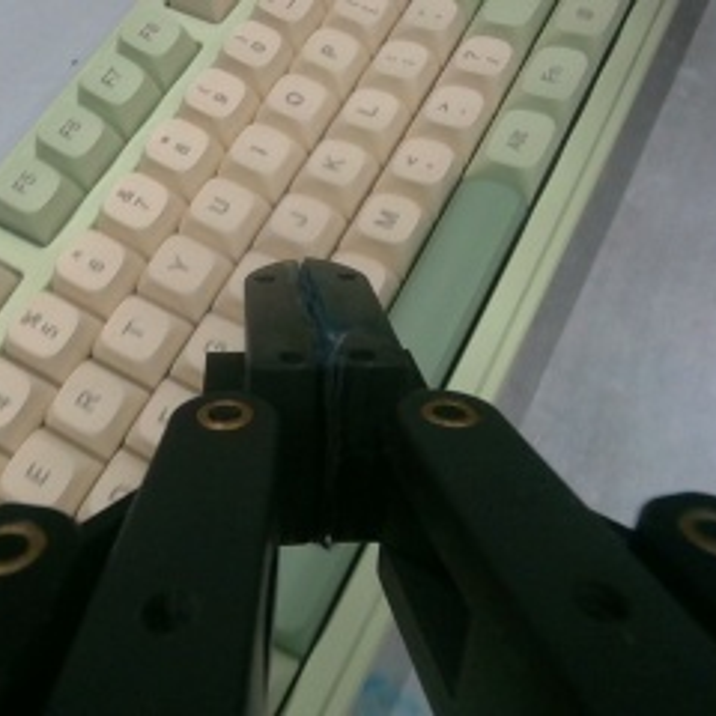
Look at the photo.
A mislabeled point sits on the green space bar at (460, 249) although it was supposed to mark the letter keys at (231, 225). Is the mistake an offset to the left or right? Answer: right
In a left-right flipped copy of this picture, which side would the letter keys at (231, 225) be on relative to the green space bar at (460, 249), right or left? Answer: right
